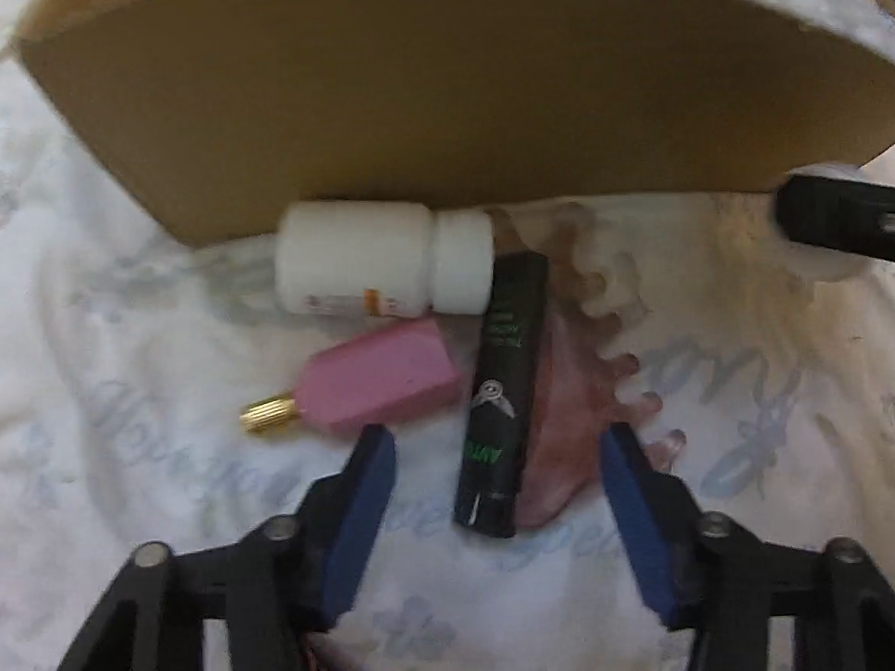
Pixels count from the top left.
If the photo were rotated 180 degrees, would the white pill bottle at column 381, row 270 be to the left or right of the pink comb?
right

If a tool must reach the pink comb from the side not facing the gold cap at column 269, row 414, is that right or left, from the camera's view?
right

If the gold cap at column 269, row 414 tows the black tube behind it, which way is the pair heading in the image, right or left?
left

